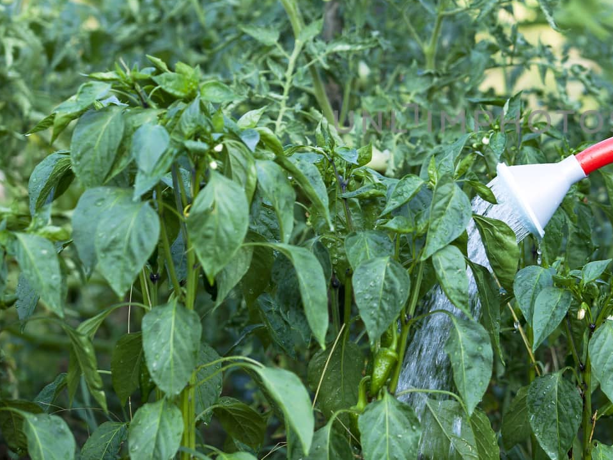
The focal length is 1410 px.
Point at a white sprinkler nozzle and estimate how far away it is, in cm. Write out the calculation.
Pixel: (539, 188)
Edge pixels: (511, 203), (581, 166)
Span in pixels = √((581 - 511)² + (203 - 166)²) = 79 px
Actual span ≈ 6.8 cm
Depth = focal length × actual span / span in pixels = 1410 × 6.8 / 79 = 121.4 cm
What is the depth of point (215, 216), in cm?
101.7
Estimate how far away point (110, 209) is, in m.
1.026
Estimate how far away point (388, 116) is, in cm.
157.8
